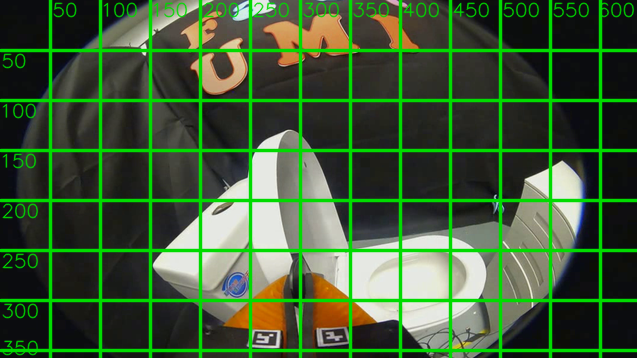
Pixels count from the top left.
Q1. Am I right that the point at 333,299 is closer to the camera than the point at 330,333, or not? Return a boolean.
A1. false

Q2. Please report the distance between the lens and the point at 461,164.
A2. 101.3 cm

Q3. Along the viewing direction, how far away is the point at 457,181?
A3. 107.3 cm

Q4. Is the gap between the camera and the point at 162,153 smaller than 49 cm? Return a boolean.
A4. false

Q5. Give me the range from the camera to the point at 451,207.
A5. 118.0 cm

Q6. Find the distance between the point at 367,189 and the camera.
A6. 122.6 cm

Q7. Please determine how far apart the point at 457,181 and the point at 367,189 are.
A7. 64.3 cm

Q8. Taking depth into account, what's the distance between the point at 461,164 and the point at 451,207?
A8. 38.8 cm

